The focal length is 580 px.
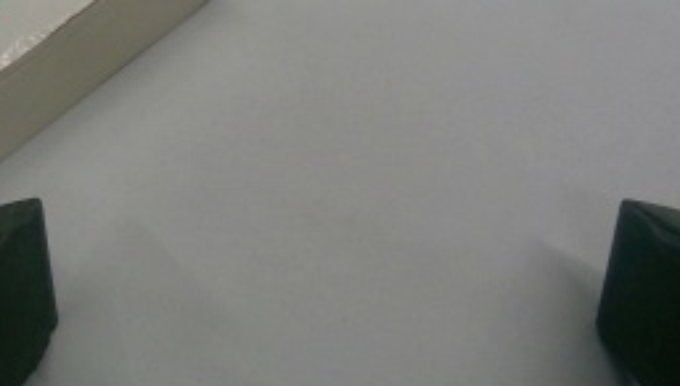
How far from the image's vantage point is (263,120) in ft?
0.371

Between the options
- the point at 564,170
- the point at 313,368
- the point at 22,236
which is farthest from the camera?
the point at 564,170

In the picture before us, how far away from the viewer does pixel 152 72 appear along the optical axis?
0.115 m

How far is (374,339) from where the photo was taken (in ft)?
0.315

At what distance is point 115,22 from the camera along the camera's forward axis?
0.347ft

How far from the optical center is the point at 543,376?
97mm

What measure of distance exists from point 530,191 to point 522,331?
1.06 inches

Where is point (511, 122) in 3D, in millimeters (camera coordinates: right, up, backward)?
(34, 14, -119)

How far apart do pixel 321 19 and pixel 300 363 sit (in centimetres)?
7.4

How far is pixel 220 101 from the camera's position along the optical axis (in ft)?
0.374

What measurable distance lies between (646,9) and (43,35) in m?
0.128

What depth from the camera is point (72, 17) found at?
0.319 ft

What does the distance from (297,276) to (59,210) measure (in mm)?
45

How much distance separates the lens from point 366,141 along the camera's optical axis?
113 mm

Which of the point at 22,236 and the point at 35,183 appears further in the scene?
the point at 35,183

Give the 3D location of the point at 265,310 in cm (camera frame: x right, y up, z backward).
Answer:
(-1.3, -2.0, -9.6)

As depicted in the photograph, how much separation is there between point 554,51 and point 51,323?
0.371 ft

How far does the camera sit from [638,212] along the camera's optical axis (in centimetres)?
8.1

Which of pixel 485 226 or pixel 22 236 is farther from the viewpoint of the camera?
pixel 485 226

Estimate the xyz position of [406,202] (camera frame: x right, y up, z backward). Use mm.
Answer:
(12, -2, -108)

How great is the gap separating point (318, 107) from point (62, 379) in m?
0.068

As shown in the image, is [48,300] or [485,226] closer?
[48,300]

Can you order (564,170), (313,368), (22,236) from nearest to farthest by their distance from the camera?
(22,236) → (313,368) → (564,170)
